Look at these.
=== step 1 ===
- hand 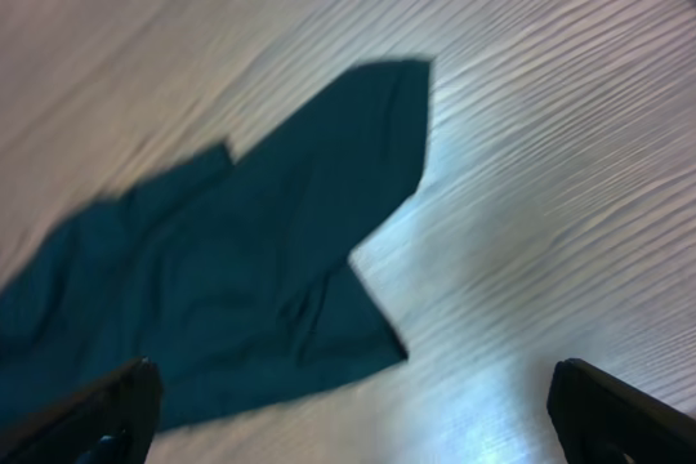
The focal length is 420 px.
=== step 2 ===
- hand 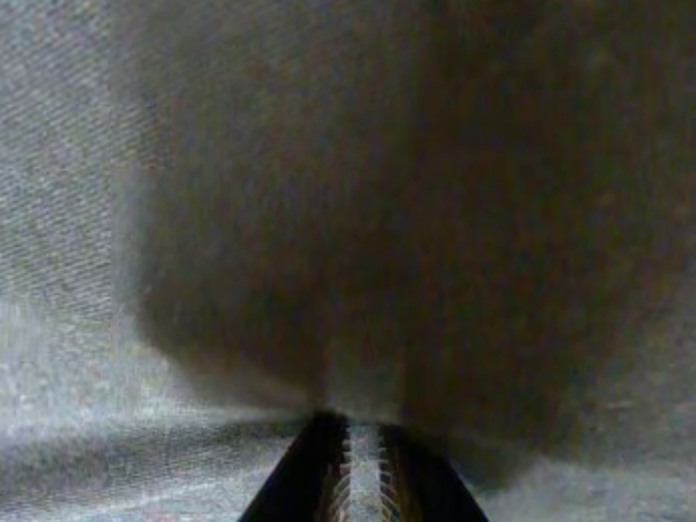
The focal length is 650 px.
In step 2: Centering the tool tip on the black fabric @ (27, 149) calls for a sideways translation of 3.9 centimeters left.
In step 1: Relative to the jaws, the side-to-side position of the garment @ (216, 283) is 14.3 centimeters left.
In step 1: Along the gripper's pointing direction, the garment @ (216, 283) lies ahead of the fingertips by 28.9 centimeters.
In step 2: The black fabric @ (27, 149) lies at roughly 7.7 centimeters from the camera.
